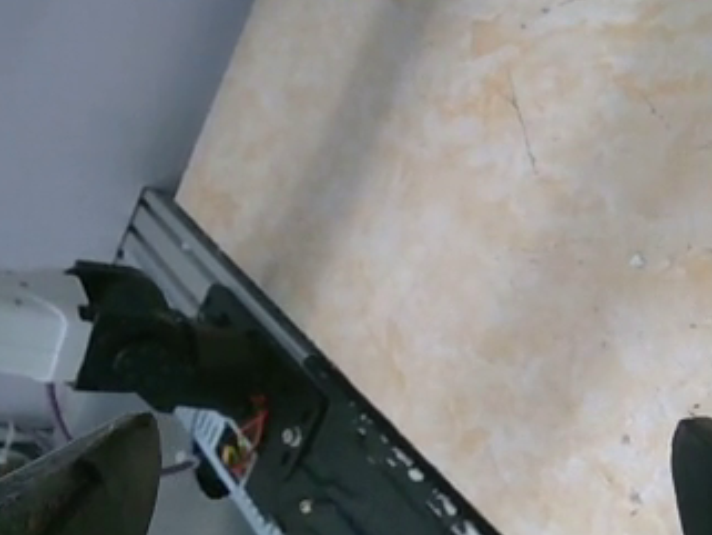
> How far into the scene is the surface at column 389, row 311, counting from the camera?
57.8 cm.
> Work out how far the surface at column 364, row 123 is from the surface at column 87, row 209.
37.3 cm.
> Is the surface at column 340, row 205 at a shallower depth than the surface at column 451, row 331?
Nope.
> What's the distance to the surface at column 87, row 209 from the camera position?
89.4 cm.
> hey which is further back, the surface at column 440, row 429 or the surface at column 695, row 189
The surface at column 440, row 429.
